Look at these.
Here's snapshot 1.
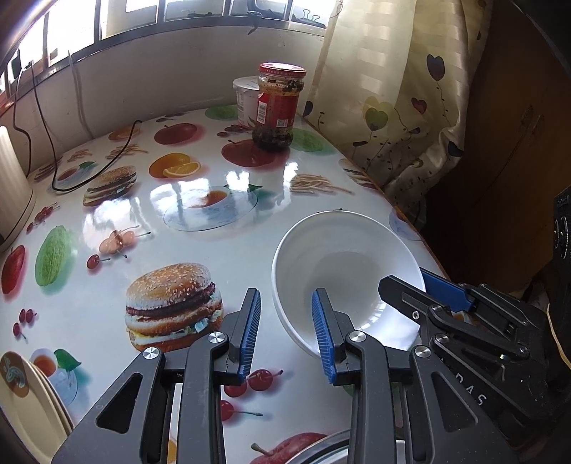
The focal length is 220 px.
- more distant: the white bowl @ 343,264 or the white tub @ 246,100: The white tub
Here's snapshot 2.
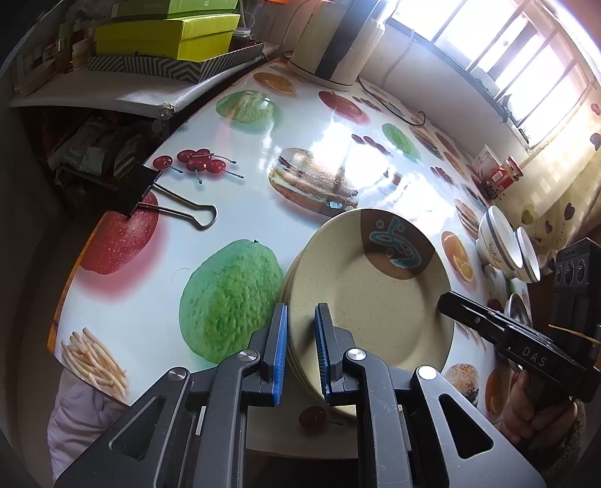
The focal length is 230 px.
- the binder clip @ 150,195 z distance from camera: 156 millimetres
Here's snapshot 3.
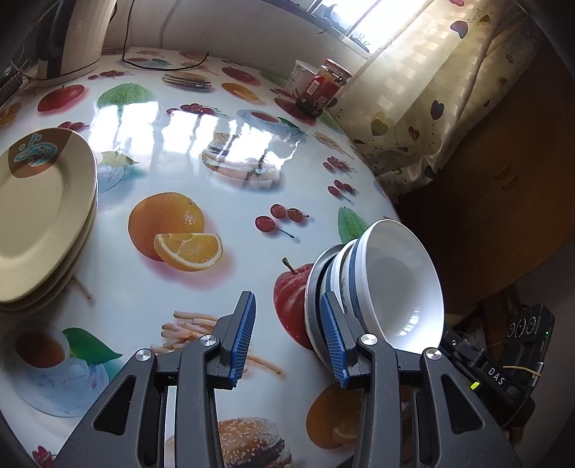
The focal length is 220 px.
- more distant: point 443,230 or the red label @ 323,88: Point 443,230
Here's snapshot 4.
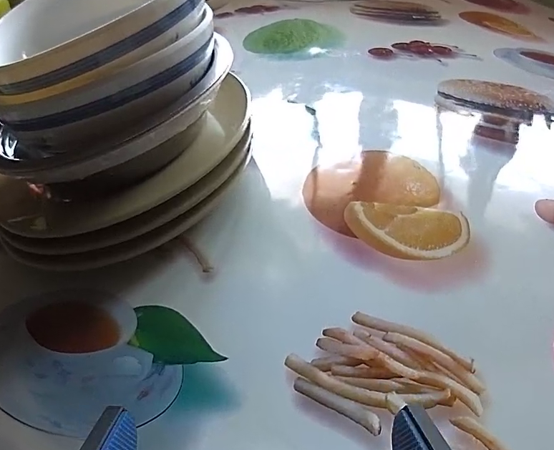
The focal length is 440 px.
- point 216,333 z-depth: 159 millimetres
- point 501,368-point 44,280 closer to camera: Point 501,368
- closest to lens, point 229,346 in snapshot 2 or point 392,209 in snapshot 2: Point 229,346 in snapshot 2
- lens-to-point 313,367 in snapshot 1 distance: 157 millimetres
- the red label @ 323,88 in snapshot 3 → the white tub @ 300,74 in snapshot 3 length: 93 millimetres
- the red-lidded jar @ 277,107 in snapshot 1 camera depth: 265 millimetres
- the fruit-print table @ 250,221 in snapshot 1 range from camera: 236 millimetres
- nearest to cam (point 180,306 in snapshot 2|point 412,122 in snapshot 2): Point 180,306 in snapshot 2
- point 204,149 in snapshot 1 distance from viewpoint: 308 millimetres
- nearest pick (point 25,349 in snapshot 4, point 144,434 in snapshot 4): Point 144,434 in snapshot 4
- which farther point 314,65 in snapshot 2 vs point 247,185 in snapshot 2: Point 314,65 in snapshot 2
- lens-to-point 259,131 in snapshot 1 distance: 304 millimetres
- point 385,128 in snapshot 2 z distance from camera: 351 millimetres
